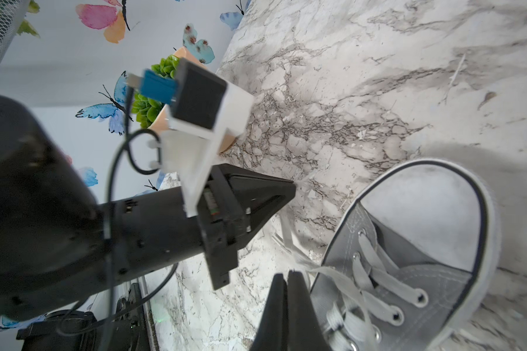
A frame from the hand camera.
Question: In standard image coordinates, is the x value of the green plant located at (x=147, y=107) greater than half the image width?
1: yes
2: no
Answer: 2

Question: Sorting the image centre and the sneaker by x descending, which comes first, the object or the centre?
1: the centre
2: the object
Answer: 2

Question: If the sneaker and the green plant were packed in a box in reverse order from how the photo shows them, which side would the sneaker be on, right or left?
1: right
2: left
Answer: 2

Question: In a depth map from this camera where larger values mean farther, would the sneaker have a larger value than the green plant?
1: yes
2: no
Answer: 2

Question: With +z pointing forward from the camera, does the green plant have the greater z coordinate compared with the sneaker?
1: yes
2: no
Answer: 1

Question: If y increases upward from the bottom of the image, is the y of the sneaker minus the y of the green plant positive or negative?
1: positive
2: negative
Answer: 2

